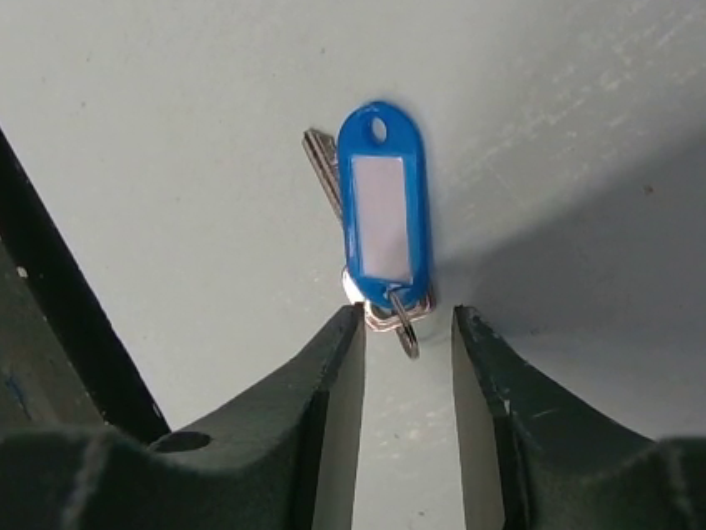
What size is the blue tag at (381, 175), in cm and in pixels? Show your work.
True span: about 4.5 cm
Endpoints: (376, 102), (391, 291)
Apparent span = sqrt((391 - 376)^2 + (291 - 102)^2) = 190 px
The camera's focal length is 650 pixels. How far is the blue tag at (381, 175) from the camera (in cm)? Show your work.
Depth = focal length * true span / apparent span = 650 * 4.5 / 190 = 15.4 cm
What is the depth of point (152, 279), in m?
0.223
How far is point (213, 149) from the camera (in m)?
0.185
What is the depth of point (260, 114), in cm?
17.1
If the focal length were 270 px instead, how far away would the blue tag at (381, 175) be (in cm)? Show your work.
Depth = focal length * true span / apparent span = 270 * 4.5 / 190 = 6.4 cm
